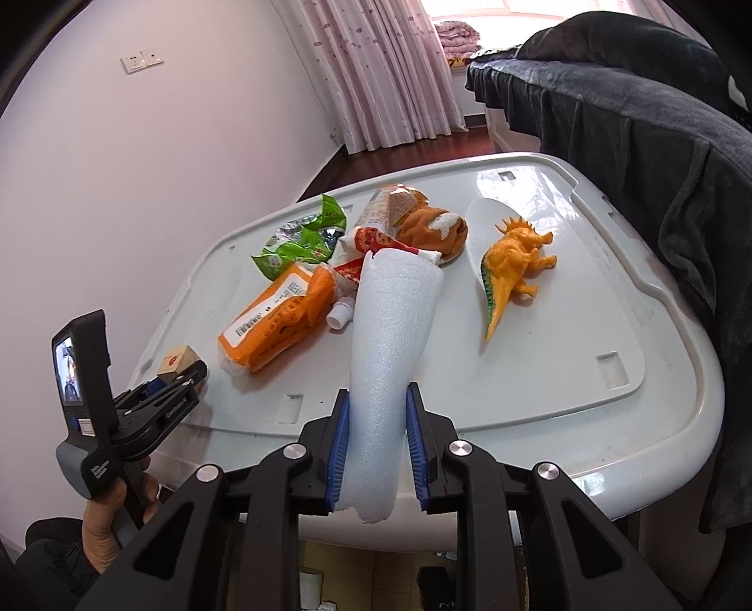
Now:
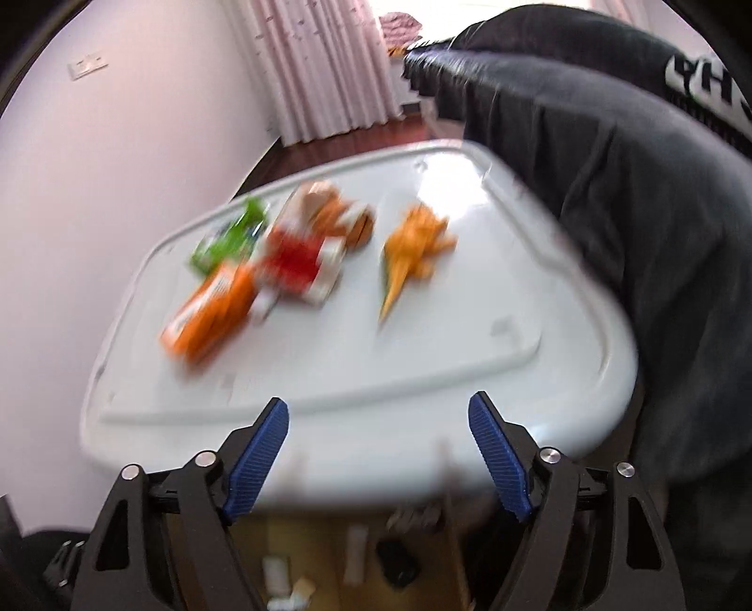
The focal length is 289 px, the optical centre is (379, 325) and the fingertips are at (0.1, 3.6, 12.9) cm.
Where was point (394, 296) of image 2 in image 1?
[498, 316]
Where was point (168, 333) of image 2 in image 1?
[227, 336]
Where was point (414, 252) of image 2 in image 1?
[519, 268]
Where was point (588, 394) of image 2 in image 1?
[684, 436]
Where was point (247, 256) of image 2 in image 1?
[325, 258]
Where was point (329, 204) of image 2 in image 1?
[417, 208]
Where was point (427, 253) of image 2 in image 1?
[529, 271]
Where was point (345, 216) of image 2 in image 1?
[437, 223]
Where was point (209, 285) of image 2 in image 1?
[279, 287]
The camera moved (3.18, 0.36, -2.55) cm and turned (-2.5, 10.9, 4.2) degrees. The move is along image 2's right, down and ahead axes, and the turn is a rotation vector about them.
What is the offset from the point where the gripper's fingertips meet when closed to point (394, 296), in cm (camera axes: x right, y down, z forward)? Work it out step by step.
In image 1: (498, 316)
Lens distortion: too large to triangulate
Depth: about 22.3 cm
Right of the camera = (x - centre x) * depth / focal length = (394 - 379) * 22.3 / 289 = 1.2 cm
Down from the camera = (y - centre y) * depth / focal length = (296 - 325) * 22.3 / 289 = -2.2 cm
From the fingertips = (right, down, depth) - fingertips = (1.2, -2.2, 22.3) - (0.1, 3.6, 12.9) = (1.1, -5.8, 9.4) cm
If I closed now, would that point be between the fingertips? no
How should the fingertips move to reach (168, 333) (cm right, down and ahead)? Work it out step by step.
In image 1: (227, 336)
Lens distortion: too large to triangulate
Depth: about 23.3 cm
Right of the camera: about -21.2 cm
Down from the camera: about 0.8 cm
From the fingertips = (right, down, depth) - fingertips = (-21.2, 0.8, 23.3) - (0.1, 3.6, 12.9) = (-21.3, -2.8, 10.4) cm
If I closed now, would that point be between the fingertips? no
